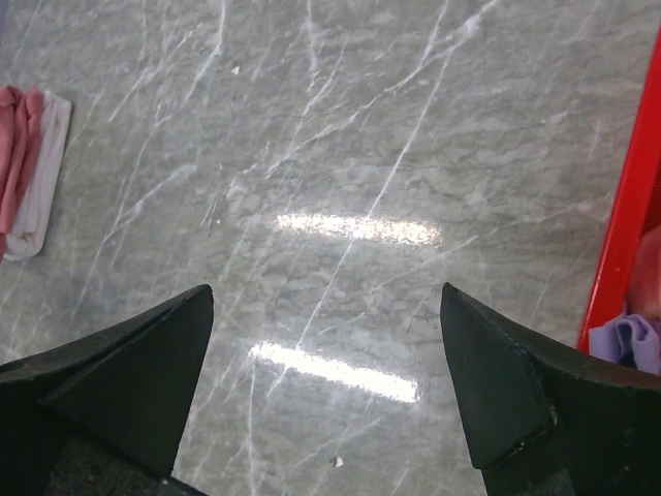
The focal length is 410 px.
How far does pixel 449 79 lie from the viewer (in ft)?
1.054

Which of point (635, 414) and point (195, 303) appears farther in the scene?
point (195, 303)

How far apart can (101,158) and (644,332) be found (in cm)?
55.5

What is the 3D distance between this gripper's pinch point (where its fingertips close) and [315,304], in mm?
203

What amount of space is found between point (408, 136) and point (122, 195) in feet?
1.123

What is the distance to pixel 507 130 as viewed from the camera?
298mm

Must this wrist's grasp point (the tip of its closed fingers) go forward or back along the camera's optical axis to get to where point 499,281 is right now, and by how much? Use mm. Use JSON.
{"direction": "forward", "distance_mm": 139}

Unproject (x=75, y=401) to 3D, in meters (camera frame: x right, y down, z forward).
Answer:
(-0.048, 0.028, 0.074)

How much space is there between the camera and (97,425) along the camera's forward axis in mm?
80

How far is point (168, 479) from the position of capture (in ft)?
0.371

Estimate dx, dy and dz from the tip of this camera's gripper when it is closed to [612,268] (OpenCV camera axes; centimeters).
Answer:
(13.9, -0.8, 4.7)

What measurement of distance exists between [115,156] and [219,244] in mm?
205

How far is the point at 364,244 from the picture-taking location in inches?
13.24

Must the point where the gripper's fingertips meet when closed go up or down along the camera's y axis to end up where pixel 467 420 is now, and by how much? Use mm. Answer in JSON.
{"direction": "down", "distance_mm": 32}

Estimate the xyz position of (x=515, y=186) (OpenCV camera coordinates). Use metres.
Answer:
(0.128, -0.043, 0.291)

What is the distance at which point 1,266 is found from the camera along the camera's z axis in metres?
0.567

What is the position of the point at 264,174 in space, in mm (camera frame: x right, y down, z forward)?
(-70, -69, 388)

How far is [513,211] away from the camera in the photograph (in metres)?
0.290

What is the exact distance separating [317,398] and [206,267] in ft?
0.559

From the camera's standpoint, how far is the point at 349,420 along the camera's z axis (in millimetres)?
324

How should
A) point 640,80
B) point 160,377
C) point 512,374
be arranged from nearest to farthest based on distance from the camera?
point 512,374
point 160,377
point 640,80

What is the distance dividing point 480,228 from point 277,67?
25.1 cm

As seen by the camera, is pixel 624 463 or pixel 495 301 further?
pixel 495 301

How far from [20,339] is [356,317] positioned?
48.2 cm

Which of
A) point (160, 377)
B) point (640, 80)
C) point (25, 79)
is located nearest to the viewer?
point (160, 377)

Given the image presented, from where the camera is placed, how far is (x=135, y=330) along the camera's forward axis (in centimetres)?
10.0

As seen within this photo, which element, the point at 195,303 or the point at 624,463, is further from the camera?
the point at 195,303
